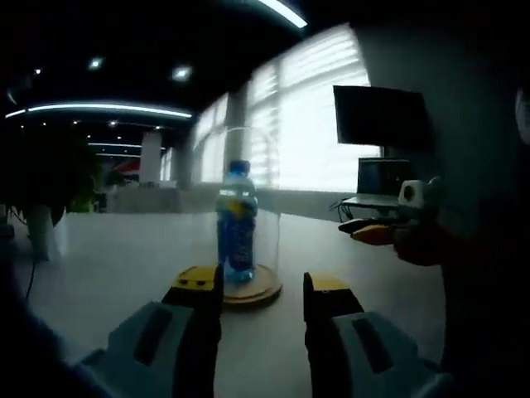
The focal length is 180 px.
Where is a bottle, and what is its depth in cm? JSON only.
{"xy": [236, 206], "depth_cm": 27.3}
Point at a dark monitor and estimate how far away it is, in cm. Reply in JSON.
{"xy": [378, 116], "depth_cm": 79.4}
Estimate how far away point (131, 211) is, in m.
0.878
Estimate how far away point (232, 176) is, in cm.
28.2
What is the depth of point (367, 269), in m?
0.345
